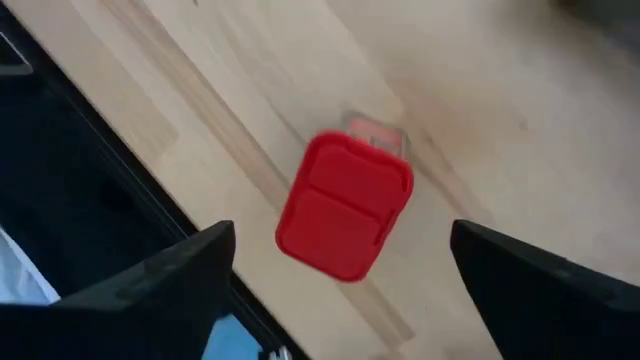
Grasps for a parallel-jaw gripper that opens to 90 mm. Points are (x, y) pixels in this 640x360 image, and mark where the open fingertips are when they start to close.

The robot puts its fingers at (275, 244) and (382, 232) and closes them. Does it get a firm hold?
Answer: No

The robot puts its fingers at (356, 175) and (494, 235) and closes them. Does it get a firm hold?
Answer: No

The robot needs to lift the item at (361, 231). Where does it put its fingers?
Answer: [[288, 162], [413, 219]]

